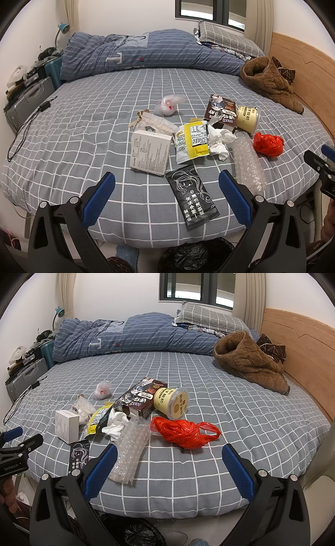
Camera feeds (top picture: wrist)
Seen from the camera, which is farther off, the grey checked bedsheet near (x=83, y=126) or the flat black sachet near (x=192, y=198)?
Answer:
The grey checked bedsheet
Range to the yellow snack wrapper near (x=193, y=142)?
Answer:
Around 27 cm
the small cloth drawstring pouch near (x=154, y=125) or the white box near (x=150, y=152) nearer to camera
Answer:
The white box
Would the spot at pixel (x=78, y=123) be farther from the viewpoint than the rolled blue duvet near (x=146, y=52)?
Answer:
No
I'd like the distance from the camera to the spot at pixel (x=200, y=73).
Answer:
Around 78 cm
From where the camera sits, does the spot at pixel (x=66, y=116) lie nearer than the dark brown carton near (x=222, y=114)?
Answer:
No
